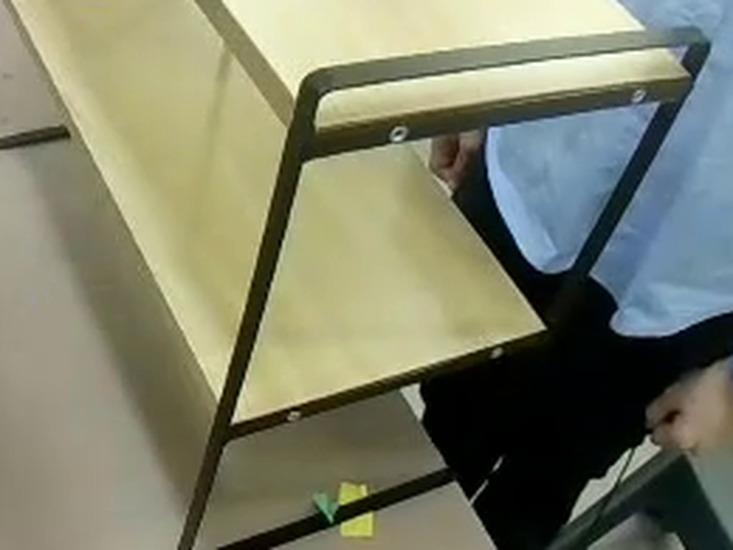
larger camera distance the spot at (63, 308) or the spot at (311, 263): spot at (63, 308)
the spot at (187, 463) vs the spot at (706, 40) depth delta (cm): 18.4
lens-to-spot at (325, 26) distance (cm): 38.8
